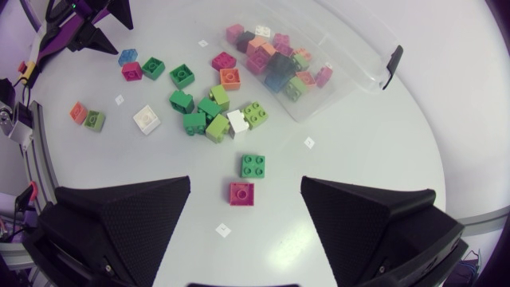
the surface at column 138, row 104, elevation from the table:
0.0 cm
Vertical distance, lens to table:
26.4 cm
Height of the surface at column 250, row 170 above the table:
2.0 cm
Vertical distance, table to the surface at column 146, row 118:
2.0 cm
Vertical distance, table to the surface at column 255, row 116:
2.3 cm
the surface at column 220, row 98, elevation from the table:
3.1 cm
